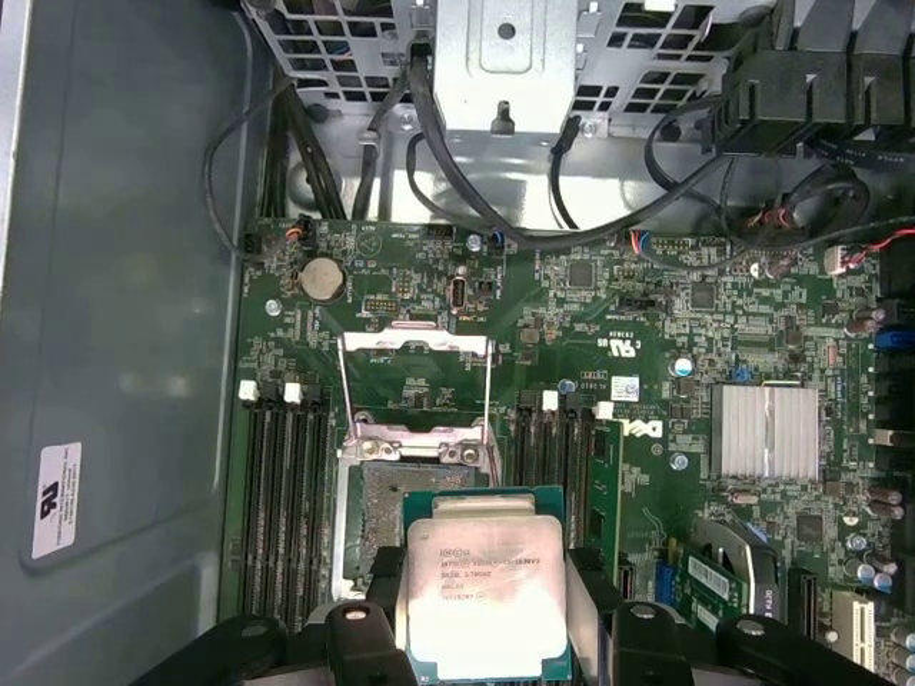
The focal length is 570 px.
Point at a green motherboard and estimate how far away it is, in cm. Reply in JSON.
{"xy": [595, 327], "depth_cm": 26.8}
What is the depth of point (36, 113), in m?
0.136
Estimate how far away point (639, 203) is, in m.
0.285
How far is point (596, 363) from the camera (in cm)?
26.7
